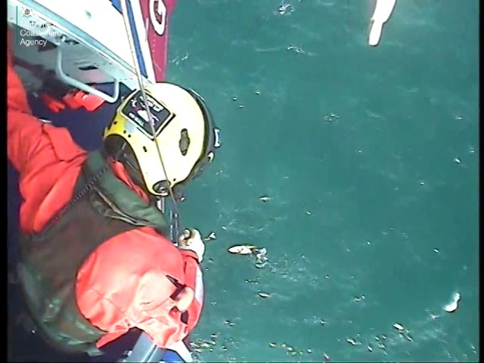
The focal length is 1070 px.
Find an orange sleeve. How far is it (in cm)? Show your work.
Location: (134, 286)
Opposite edges: (111, 238), (161, 347)
Apparent size = √((161 - 111)² + (347 - 238)²) = 120 px
Real size ≈ 29.9 cm
Distance = focal length · real size / apparent size = 1070 · 29.9 / 120 = 266.6 cm
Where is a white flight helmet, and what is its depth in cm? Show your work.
Location: (172, 137)
Opposite edges: (105, 141), (217, 132)
Apparent size = √((217 - 105)² + (141 - 132)²) = 112 px
Real size ≈ 28.3 cm
Distance = focal length · real size / apparent size = 1070 · 28.3 / 112 = 270.4 cm
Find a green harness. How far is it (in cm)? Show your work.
Location: (72, 248)
Opposite edges: (41, 334), (112, 171)
Apparent size = √((112 - 41)² + (334 - 171)²) = 178 px
Real size ≈ 44.5 cm
Distance = focal length · real size / apparent size = 1070 · 44.5 / 178 = 267.5 cm
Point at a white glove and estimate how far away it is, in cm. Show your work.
Location: (192, 243)
Opposite edges: (183, 231), (203, 259)
Apparent size = √((203 - 183)² + (259 - 231)²) = 34 px
Real size ≈ 8.7 cm
Distance = focal length · real size / apparent size = 1070 · 8.7 / 34 = 273.8 cm
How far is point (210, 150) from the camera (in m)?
2.724
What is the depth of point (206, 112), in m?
2.722
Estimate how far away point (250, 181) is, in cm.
274.0
